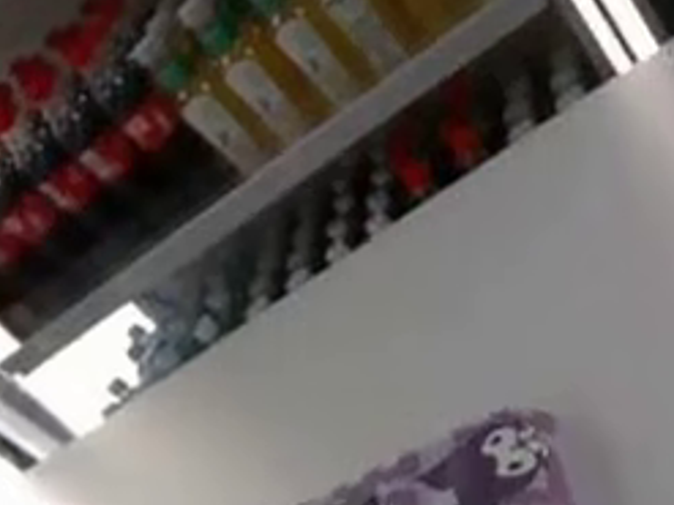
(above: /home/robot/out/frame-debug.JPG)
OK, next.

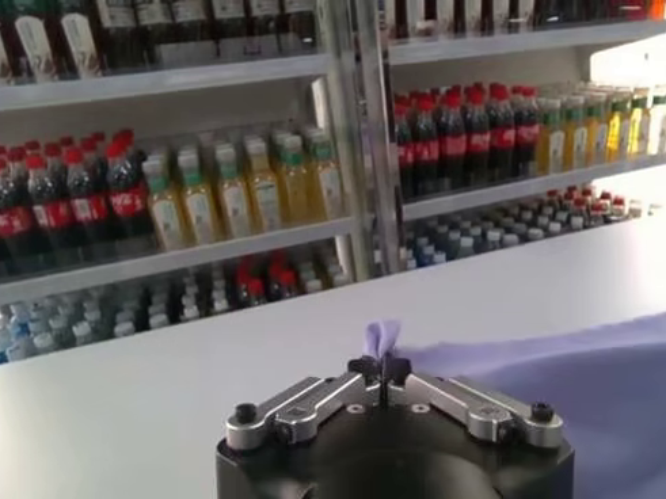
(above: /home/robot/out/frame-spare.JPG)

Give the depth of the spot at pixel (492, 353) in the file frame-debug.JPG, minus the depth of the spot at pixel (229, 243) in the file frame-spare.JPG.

-23.4 inches

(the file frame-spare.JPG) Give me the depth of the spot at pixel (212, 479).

11.1 inches

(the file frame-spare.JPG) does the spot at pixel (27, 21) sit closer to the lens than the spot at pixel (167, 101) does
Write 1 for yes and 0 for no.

1

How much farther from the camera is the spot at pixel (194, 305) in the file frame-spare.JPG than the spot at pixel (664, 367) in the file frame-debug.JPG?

29.6 inches

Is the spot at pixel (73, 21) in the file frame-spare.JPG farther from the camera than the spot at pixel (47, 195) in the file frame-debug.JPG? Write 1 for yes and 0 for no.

0

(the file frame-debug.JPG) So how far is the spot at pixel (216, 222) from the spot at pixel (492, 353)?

32.5 inches

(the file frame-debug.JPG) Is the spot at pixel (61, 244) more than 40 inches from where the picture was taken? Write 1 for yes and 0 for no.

1

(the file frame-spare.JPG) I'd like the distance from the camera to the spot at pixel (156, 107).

47.6 inches

